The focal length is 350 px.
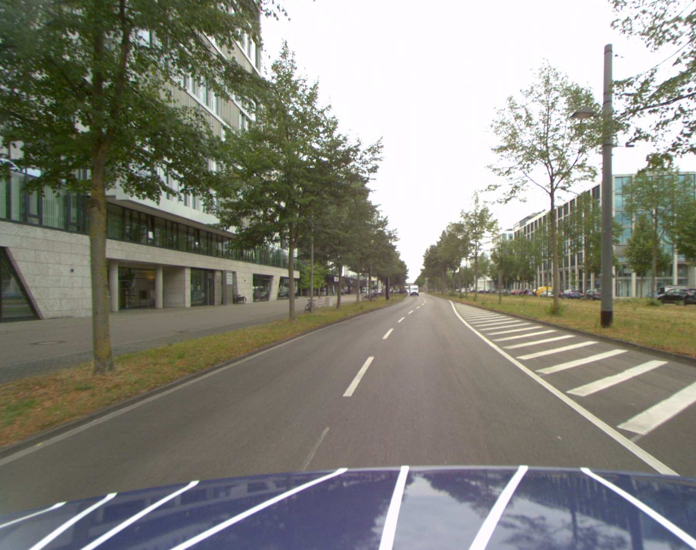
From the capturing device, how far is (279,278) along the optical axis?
50922 mm

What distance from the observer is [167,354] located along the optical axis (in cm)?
963

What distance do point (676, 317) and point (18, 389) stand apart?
70.1ft

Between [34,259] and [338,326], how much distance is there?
605 inches

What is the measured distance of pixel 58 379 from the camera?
7355 millimetres

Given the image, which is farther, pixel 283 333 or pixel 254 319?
pixel 254 319

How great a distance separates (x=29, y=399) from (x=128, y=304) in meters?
25.2

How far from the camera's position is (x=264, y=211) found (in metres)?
14.5

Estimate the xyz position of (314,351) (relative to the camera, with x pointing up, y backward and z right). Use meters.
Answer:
(-2.13, -9.89, -0.80)

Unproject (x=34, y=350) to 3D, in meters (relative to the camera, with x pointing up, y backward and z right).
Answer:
(-2.27, -11.97, -9.00)

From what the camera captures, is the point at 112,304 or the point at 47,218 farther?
the point at 112,304

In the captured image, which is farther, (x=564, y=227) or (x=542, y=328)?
(x=564, y=227)

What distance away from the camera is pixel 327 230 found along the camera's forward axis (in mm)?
18338

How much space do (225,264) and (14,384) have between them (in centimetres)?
3021

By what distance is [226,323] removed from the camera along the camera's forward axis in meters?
19.5

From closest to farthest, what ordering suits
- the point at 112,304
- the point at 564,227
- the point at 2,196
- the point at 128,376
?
the point at 128,376, the point at 2,196, the point at 112,304, the point at 564,227

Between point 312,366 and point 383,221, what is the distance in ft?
94.2

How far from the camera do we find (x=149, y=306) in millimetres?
30557

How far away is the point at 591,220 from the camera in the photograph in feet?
99.1

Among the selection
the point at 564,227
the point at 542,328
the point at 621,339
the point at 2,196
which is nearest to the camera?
the point at 621,339

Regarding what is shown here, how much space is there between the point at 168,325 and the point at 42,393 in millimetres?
12997

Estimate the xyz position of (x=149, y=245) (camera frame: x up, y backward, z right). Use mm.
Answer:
(1987, -27916, -13659)

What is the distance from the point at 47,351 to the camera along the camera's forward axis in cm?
1184
